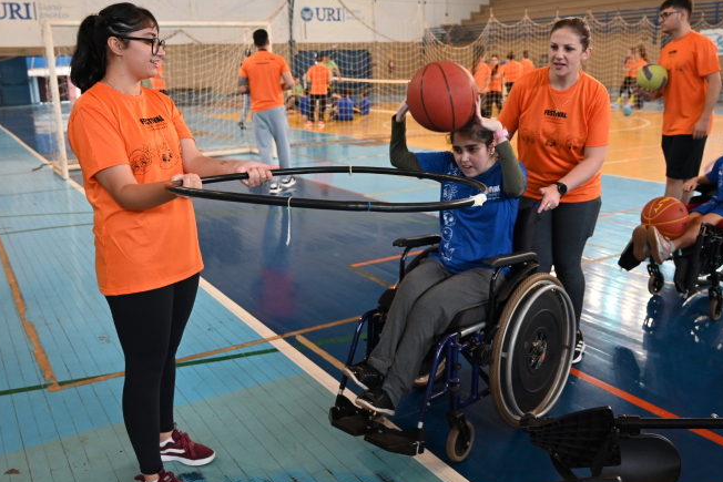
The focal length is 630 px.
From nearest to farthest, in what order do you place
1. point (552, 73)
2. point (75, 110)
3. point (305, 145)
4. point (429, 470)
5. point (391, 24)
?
point (75, 110) < point (429, 470) < point (552, 73) < point (305, 145) < point (391, 24)

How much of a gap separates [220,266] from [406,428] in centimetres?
249

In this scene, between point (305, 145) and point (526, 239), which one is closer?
point (526, 239)

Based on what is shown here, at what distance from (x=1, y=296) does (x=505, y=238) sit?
3273 millimetres

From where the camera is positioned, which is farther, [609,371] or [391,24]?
[391,24]

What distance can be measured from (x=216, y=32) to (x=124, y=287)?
19831 mm

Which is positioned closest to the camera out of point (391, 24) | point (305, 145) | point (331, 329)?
point (331, 329)

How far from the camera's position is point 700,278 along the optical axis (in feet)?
13.1

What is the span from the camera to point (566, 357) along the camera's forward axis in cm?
267

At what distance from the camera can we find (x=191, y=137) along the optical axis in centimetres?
216

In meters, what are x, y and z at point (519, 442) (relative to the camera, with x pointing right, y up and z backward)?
(0.61, -0.78, -2.46)

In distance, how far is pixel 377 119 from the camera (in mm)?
15187

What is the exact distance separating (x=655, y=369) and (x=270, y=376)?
1.83 m

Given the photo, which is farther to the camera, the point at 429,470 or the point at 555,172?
the point at 555,172

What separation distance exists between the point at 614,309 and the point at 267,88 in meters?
4.56

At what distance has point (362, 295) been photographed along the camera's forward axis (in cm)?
403

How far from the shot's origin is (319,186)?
7486 millimetres

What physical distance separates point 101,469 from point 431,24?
23.3 meters

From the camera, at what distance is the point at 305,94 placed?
15.4 metres

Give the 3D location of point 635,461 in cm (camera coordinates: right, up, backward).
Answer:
(73, -59, -169)

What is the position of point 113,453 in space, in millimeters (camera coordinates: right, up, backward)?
(-932, -801, -2425)

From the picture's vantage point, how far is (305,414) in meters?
2.67

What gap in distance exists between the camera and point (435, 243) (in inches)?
109
